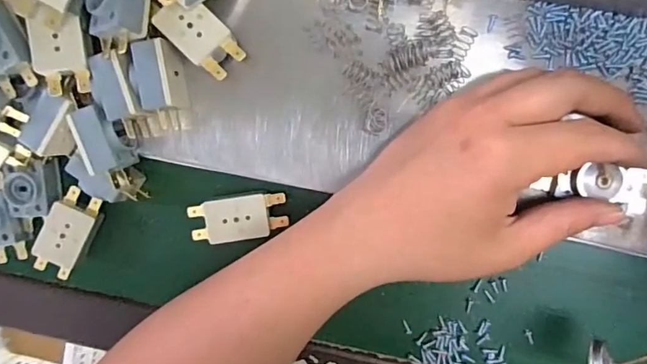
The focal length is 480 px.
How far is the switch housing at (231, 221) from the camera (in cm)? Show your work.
Endpoints: (191, 231), (288, 217)
Physical size: about 6.0 cm
Size in pixels = sqrt((288 - 191)^2 + (231 - 217)^2) = 98 px
Distance from the camera = focal length * physical size / size in pixels = 480 * 6.0 / 98 = 29.4 cm
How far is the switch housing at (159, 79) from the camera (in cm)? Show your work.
Endpoints: (150, 38), (167, 131)
Physical size: about 5.4 cm
Size in pixels = sqrt((167 - 150)^2 + (131 - 38)^2) = 95 px
Distance from the camera = focal length * physical size / size in pixels = 480 * 5.4 / 95 = 27.3 cm
